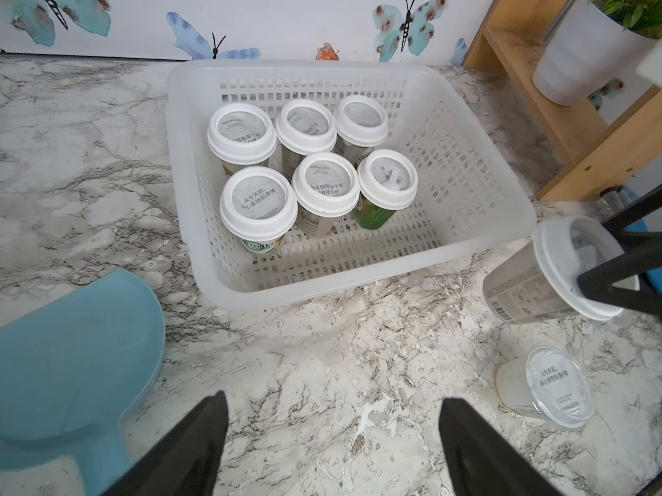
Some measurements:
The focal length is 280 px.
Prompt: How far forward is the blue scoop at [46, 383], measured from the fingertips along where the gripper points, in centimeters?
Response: 9.8

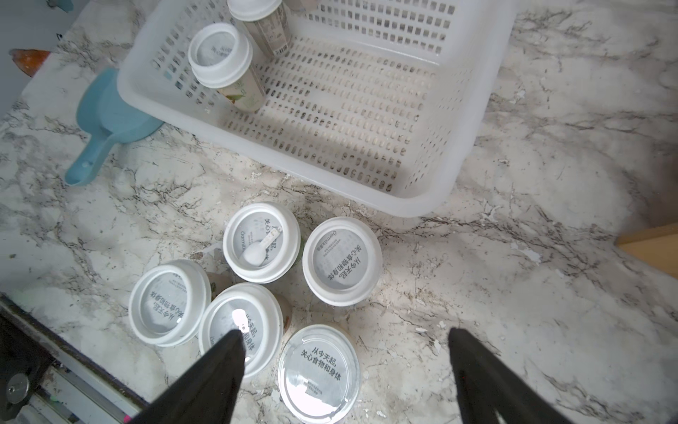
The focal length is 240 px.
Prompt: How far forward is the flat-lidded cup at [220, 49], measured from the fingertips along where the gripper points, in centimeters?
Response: 24.7

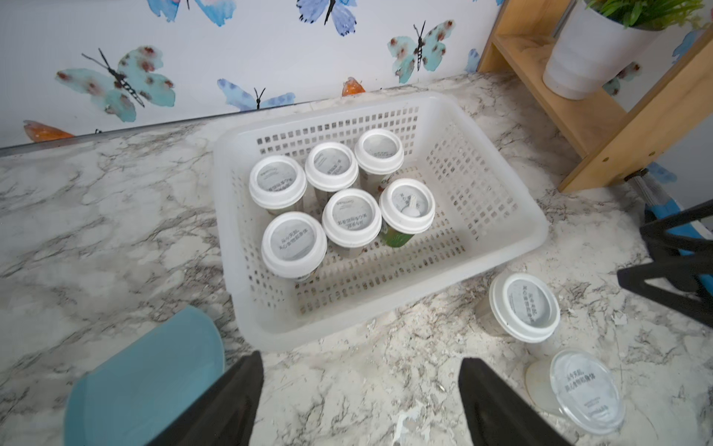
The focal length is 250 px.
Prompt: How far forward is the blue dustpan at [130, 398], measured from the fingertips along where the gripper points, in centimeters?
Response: 9.6

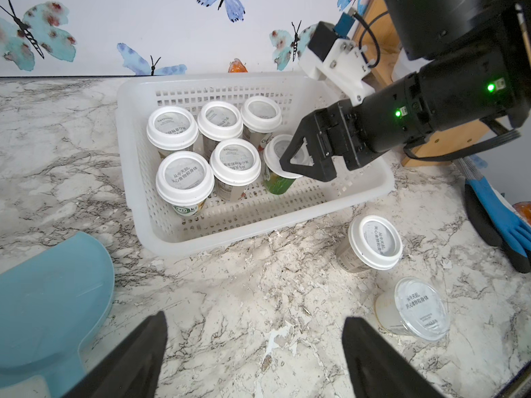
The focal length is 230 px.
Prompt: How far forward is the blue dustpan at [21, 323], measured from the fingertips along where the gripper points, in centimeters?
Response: 10.2

